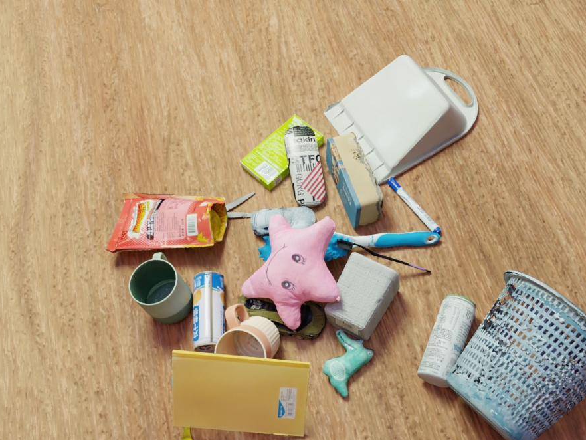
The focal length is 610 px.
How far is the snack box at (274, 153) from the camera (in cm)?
121.8
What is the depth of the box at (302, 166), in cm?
116.6
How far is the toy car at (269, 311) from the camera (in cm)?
105.4
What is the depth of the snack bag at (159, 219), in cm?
112.6
